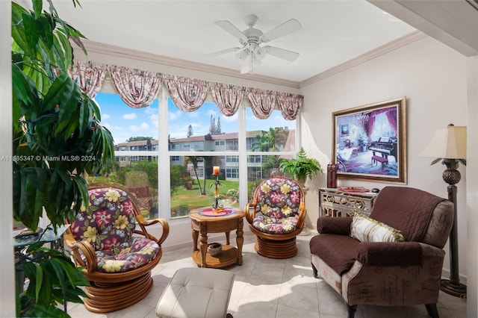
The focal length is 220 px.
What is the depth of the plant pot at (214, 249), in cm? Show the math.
Edges: (207, 249), (221, 249)
True span: about 18.9 cm
Apparent span = 221 - 207 = 14 px
Distance from the camera = focal length * true span / apparent span = 220 * 18.9 / 14 = 297.0 cm
